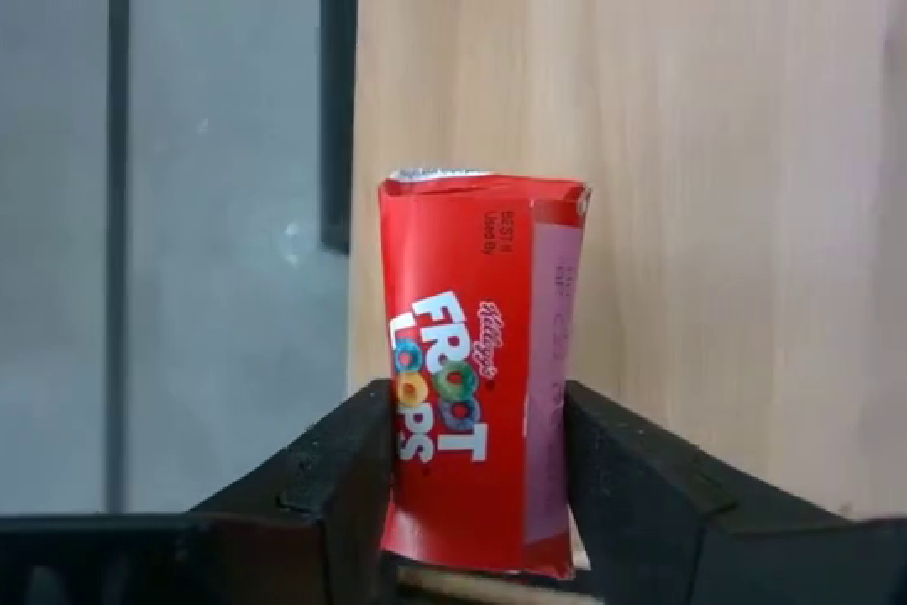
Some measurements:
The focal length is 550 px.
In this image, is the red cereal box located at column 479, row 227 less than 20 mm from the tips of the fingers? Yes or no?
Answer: No
